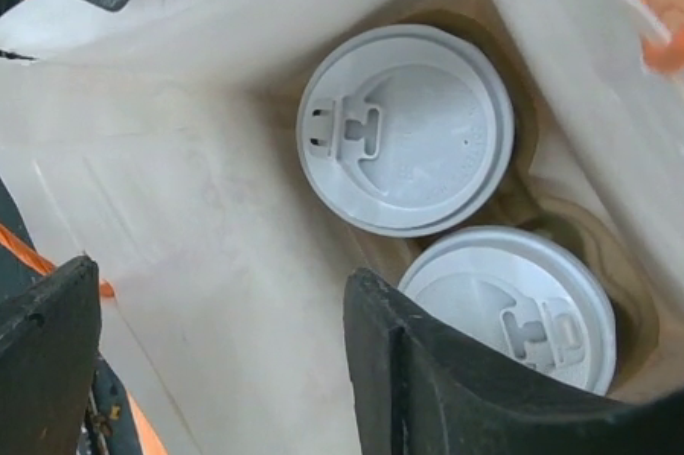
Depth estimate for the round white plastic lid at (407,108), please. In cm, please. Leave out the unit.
24.8
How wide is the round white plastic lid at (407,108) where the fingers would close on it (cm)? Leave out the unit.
8.0
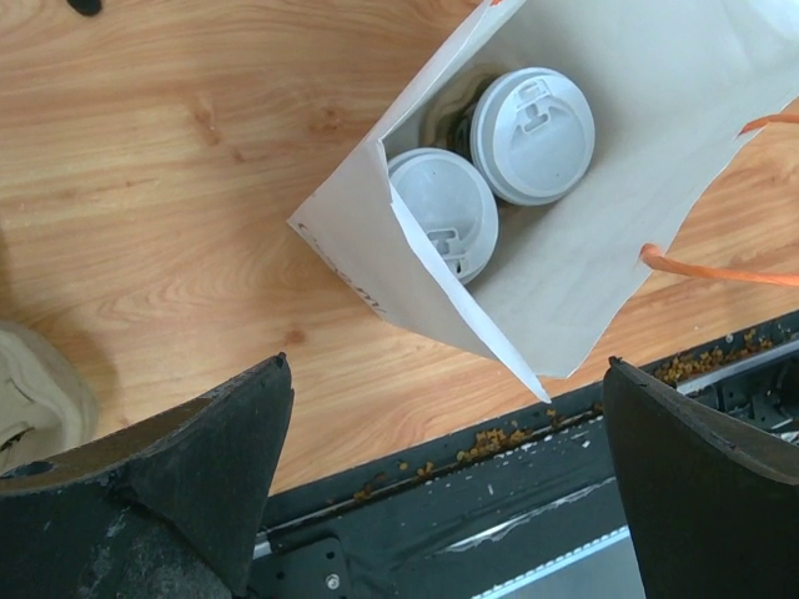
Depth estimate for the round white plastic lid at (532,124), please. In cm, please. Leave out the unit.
35.3
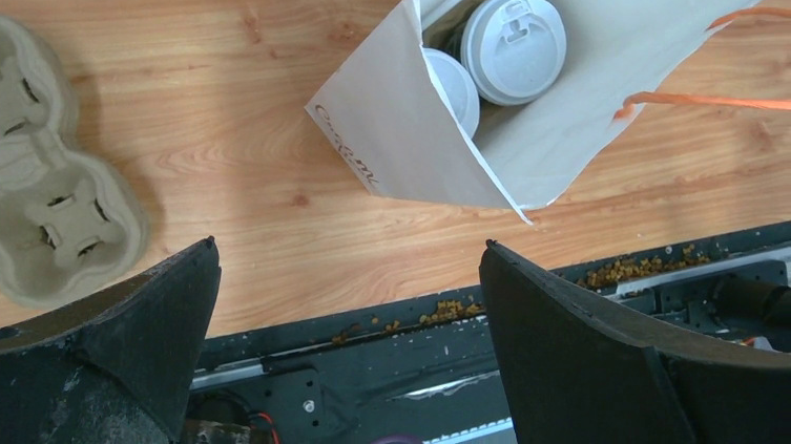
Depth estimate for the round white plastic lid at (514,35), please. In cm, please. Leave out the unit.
35.9
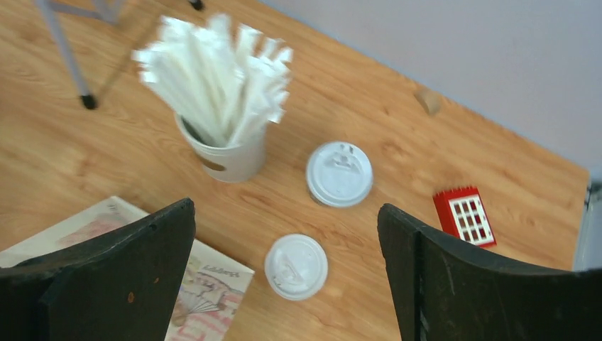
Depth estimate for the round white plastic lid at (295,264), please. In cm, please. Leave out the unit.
45.4
